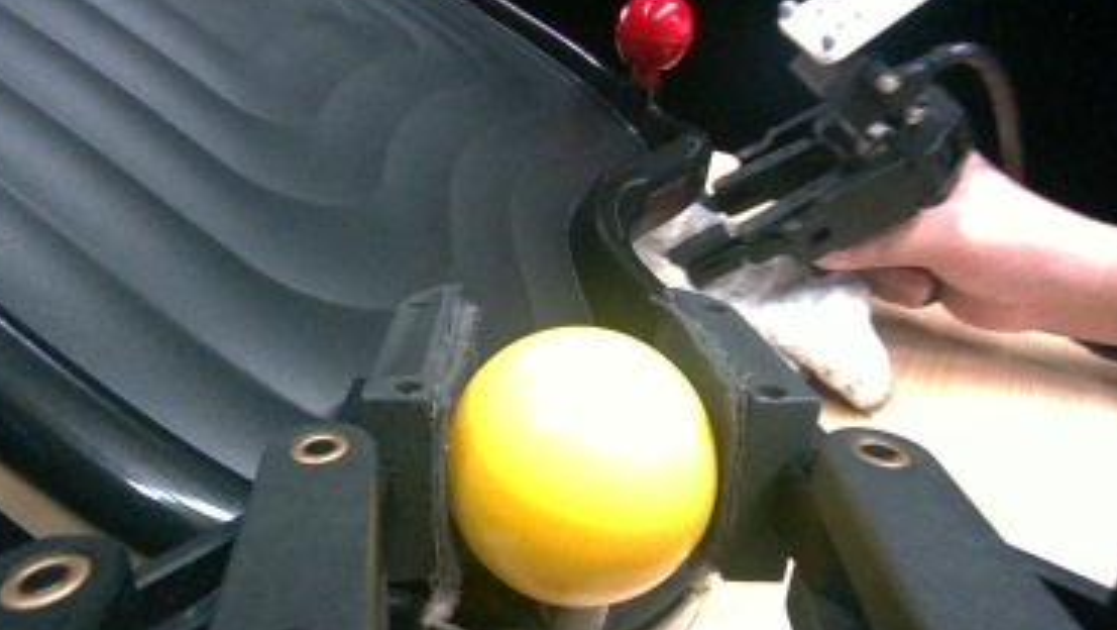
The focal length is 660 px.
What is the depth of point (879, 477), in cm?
6.7
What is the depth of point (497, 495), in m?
0.078
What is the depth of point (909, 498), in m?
0.064
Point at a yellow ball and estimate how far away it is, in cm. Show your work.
Position in the image: (582, 461)
Opposite edges: (582, 328), (582, 607)
Size in pixels = 607 - 328 = 279 px
Physical size ≈ 3.5 cm
Depth = focal length * physical size / size in pixels = 660 * 3.5 / 279 = 8.3 cm
